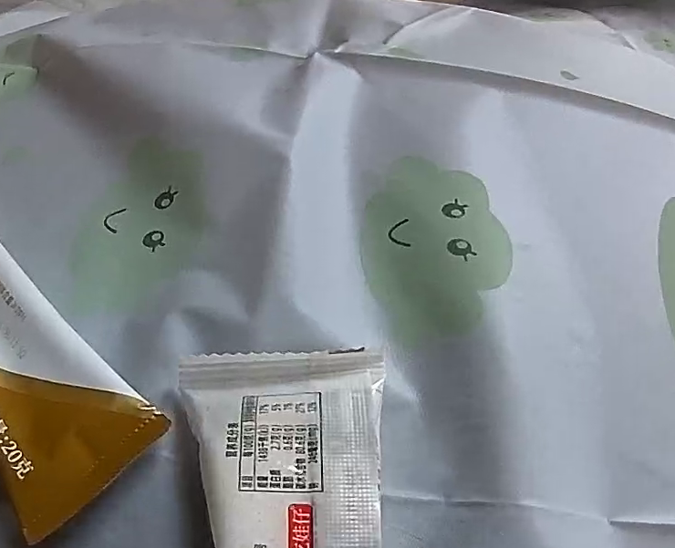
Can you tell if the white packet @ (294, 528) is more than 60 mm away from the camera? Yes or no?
Yes

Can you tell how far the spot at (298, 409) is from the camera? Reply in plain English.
The camera depth at the spot at (298, 409) is 126 mm.

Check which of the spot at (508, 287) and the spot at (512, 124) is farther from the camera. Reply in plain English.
For the spot at (508, 287) versus the spot at (512, 124), the deeper object is the spot at (512, 124).

